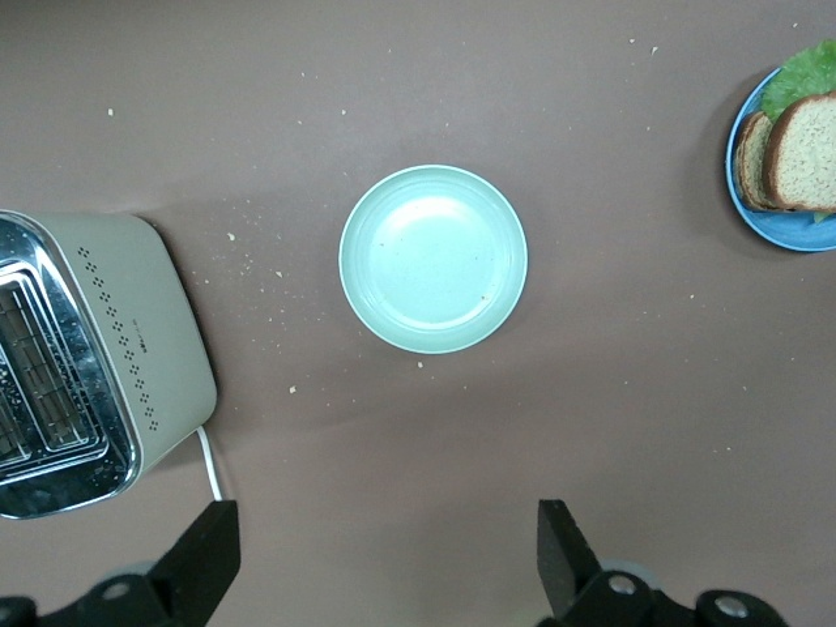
To point right at the blue plate @ (434, 254), I need to shift 1 inch right and 4 inches up.
The approach-axis offset between the TCP and the blue plate @ (434, 254) is 16 inches.
